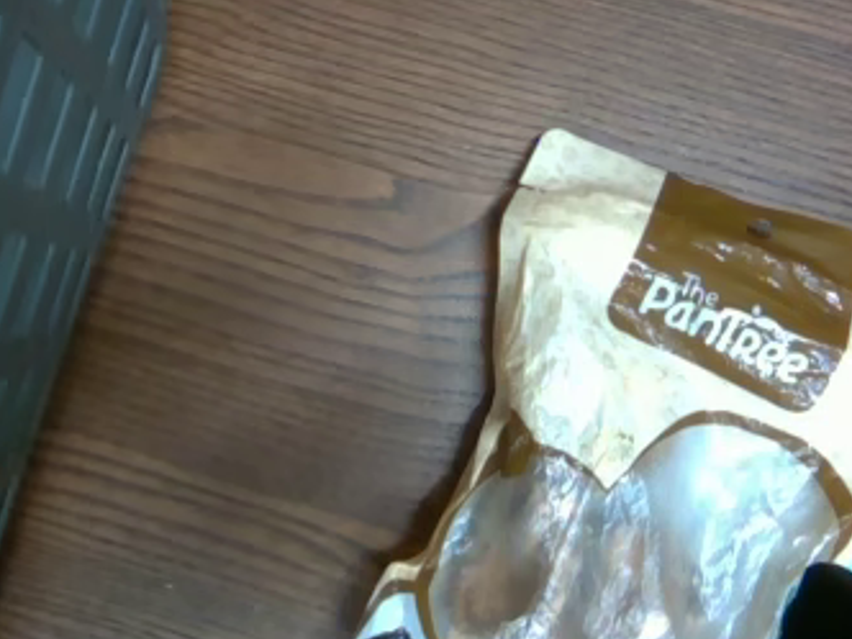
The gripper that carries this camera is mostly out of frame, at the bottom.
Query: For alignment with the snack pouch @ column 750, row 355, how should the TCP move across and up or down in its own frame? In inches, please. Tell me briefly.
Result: Go 5.1 in right and 2.1 in down.
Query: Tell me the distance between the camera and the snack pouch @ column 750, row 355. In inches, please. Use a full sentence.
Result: Relative to the camera, the snack pouch @ column 750, row 355 sits at a depth of 10.3 in.
